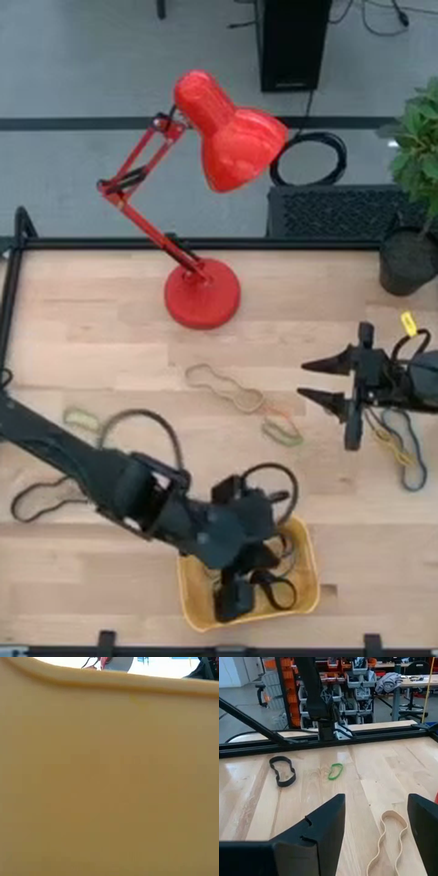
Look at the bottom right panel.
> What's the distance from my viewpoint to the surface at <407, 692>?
Close to 3734 mm.
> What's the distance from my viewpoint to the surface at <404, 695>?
Close to 3756 mm.
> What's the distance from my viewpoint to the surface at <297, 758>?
Close to 605 mm.
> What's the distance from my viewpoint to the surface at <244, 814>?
Close to 419 mm.
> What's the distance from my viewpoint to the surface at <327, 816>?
Close to 76 mm.
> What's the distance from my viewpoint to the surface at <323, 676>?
Close to 2036 mm.
